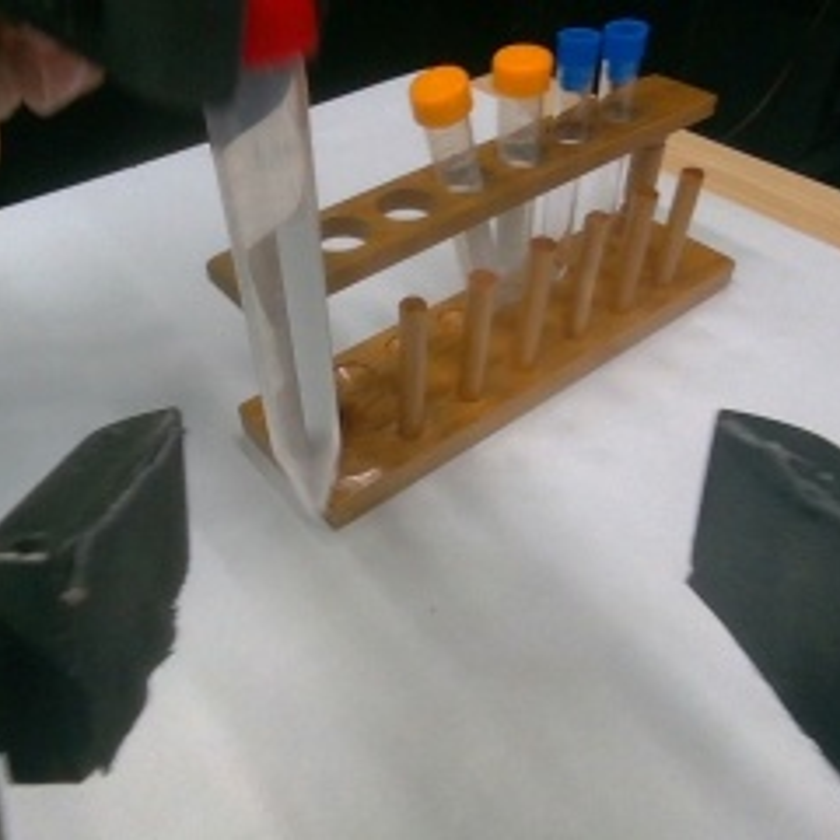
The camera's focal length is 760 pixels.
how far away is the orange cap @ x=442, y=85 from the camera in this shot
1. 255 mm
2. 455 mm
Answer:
1. 255 mm
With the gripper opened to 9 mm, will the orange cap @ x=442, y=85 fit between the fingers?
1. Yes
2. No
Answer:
2. No
